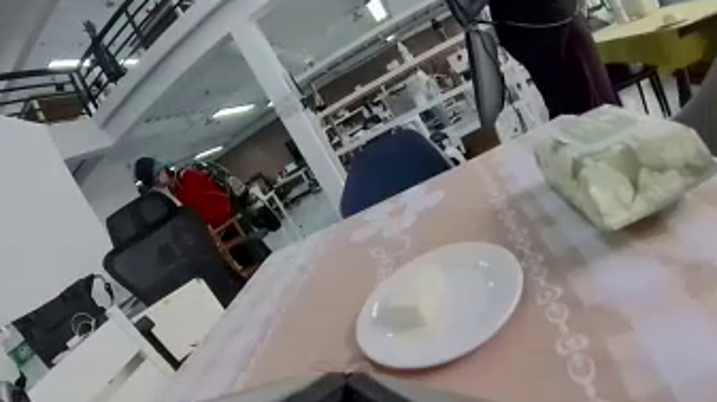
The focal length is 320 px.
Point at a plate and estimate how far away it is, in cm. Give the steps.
Pixel: (441, 303)
Edge pixels: (361, 346), (521, 266)
Size in the image = sqrt((521 - 361)**2 + (346 - 266)**2) = 179 px
Real size ~ 14.6 cm
Depth = focal length * real size / size in the image = 320 * 14.6 / 179 = 26.1 cm
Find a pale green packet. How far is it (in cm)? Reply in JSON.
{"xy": [628, 164], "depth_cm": 19.0}
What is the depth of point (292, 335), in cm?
35.1
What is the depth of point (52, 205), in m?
1.441
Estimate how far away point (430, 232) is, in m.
0.396
